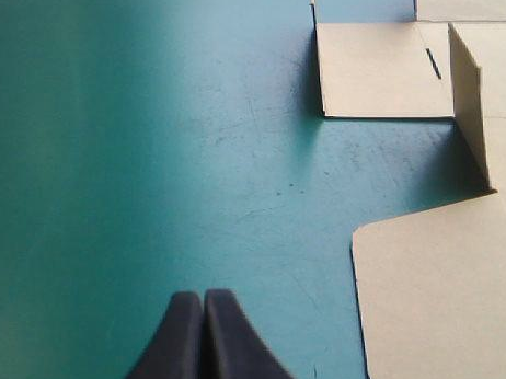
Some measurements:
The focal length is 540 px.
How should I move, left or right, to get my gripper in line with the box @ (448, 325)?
right
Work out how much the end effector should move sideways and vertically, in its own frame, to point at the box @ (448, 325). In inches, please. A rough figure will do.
5 to the right; 4 down
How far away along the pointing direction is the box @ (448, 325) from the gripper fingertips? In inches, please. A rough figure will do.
6
